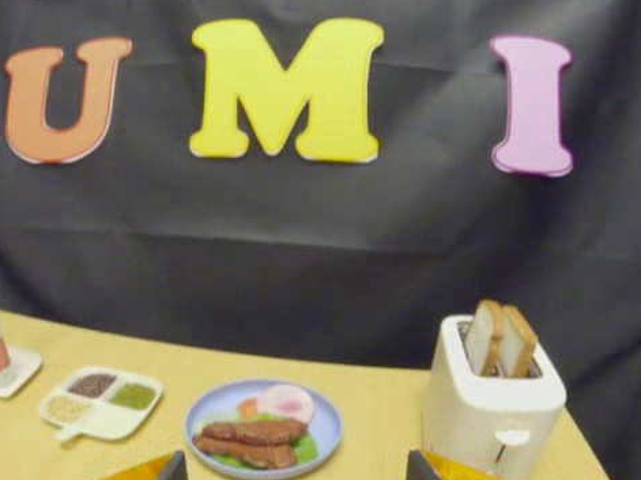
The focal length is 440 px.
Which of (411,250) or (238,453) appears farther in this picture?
(411,250)

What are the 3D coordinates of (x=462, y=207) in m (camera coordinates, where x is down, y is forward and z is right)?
(-0.070, 0.767, 0.256)

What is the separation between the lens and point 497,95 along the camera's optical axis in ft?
2.40

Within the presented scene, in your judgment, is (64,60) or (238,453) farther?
(64,60)

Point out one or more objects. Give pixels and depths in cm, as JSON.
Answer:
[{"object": "divided condiment dish", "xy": [102, 403], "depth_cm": 49.8}, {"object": "white toaster", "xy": [490, 407], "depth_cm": 36.0}]

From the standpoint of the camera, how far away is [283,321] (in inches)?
31.95

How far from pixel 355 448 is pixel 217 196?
54.8 cm

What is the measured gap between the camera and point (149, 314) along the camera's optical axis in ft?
2.69

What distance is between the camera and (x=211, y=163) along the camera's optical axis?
0.79m

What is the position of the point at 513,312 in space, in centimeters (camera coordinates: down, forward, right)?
(10.0, 50.5, 24.2)

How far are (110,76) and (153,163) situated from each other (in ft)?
0.82

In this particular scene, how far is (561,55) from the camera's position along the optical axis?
0.69m

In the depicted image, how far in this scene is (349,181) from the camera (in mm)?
779

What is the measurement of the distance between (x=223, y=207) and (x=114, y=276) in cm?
28.1

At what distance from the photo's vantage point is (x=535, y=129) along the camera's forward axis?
28.60 inches

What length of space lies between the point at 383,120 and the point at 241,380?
0.56 metres

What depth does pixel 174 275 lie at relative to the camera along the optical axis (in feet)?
2.65

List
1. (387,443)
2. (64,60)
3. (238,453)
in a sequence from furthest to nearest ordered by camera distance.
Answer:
1. (64,60)
2. (387,443)
3. (238,453)
